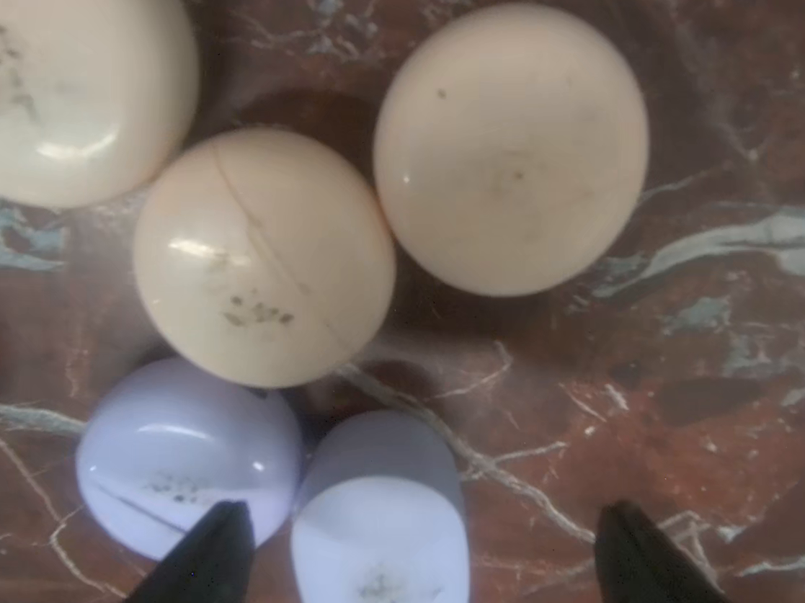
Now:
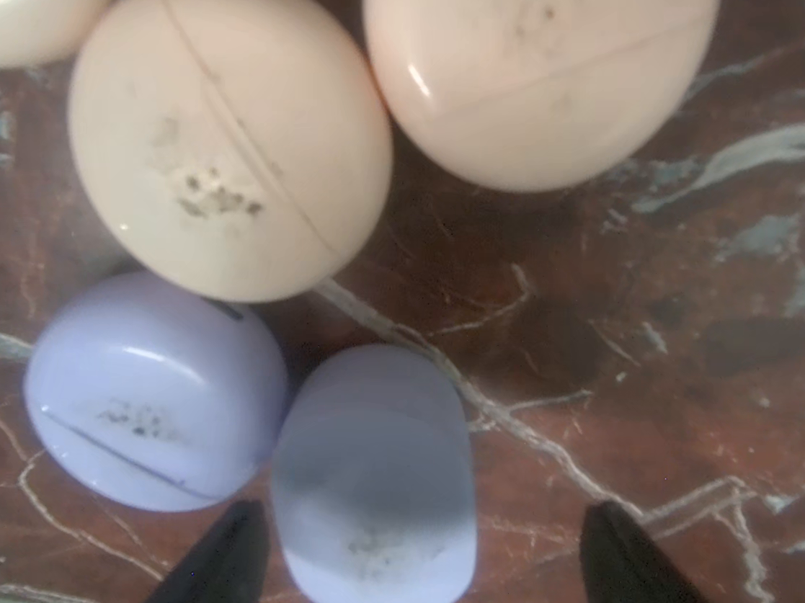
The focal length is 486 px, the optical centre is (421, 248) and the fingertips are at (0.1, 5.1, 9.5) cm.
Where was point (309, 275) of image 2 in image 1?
[327, 365]
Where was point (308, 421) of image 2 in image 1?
[323, 480]
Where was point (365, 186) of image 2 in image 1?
[375, 296]
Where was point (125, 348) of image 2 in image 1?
[168, 427]
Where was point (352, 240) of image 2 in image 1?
[363, 337]
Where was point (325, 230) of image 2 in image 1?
[342, 332]
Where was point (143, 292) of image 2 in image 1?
[183, 378]
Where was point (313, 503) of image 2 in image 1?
[327, 552]
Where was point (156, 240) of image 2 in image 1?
[202, 343]
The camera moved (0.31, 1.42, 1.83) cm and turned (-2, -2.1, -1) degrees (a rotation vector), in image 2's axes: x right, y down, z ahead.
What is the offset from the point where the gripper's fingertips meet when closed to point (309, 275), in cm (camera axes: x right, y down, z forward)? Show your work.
Same point in image 1: (327, 365)
Lens distortion: small, but non-square pixels can throw off triangulation
Depth by eye ≈ 8.1 cm
Right of the camera = (x - centre x) * depth / focal length = (309 - 421) * 8.1 / 486 = -1.9 cm
Down from the camera = (y - centre y) * depth / focal length = (275 - 248) * 8.1 / 486 = 0.4 cm
From the fingertips = (right, down, depth) - fingertips = (-1.9, 0.4, 8.1) - (0.1, 5.1, 9.5) = (-2.0, -4.7, -1.4) cm
Would closing now pinch that exact spot? no
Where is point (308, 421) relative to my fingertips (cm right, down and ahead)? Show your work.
Same point in image 1: (323, 480)
Lens distortion: small, but non-square pixels can throw off triangulation
Depth by eye ≈ 9.1 cm
Right of the camera ≈ -2.1 cm
Down from the camera ≈ 3.0 cm
From the fingertips = (right, down, depth) - fingertips = (-2.1, 3.0, 9.1) - (0.1, 5.1, 9.5) = (-2.2, -2.1, -0.4) cm
Would closing now pinch that exact spot? no
